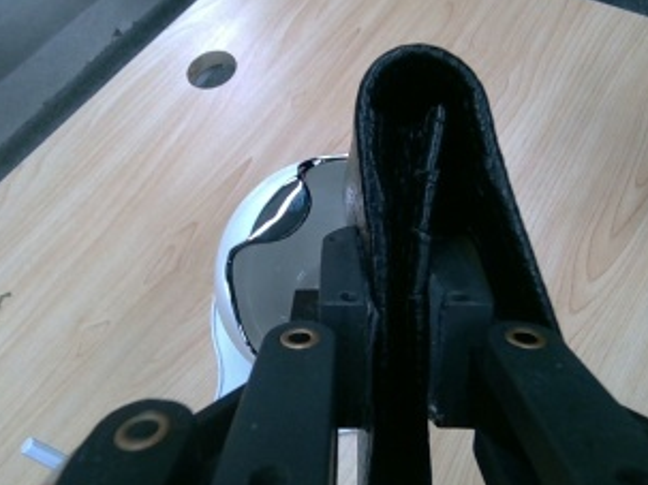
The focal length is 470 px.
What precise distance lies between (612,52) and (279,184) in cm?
34.6

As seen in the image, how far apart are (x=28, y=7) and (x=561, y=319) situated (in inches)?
68.15

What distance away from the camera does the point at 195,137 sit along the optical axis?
1.358 feet

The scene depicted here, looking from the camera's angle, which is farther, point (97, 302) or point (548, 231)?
point (97, 302)

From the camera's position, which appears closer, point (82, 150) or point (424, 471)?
point (424, 471)

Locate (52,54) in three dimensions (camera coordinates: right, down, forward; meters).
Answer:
(-0.771, -0.536, 1.330)

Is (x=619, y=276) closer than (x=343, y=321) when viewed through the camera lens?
No

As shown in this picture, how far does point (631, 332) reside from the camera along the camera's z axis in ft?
0.973

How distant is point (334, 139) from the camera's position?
394 mm

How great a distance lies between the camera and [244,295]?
0.230m

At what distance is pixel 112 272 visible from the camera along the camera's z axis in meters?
0.367

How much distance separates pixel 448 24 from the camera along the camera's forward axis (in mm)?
434

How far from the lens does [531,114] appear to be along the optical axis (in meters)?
0.380

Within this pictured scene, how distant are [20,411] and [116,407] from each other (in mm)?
71

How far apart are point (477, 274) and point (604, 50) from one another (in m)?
0.421

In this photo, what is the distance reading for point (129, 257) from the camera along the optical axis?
0.371 meters

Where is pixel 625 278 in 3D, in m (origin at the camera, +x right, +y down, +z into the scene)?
(0.208, 0.025, 0.312)

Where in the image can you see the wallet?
(426, 120)
